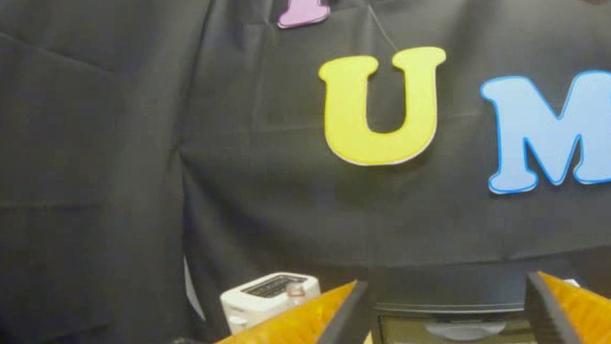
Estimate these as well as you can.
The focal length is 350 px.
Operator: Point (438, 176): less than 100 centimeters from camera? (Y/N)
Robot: Y
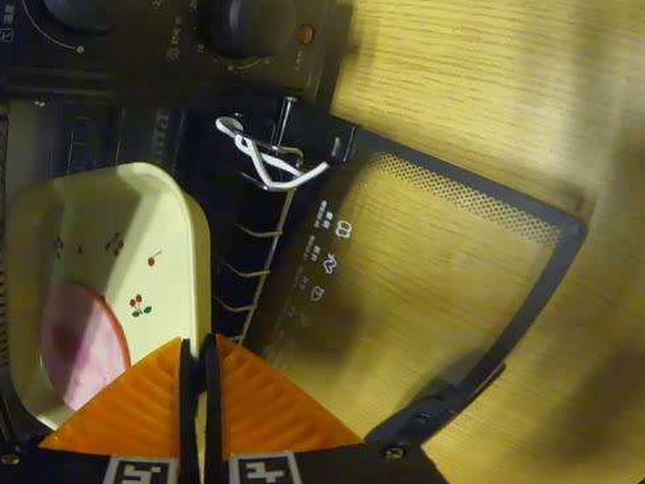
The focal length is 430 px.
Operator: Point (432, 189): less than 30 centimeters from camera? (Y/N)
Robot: Y
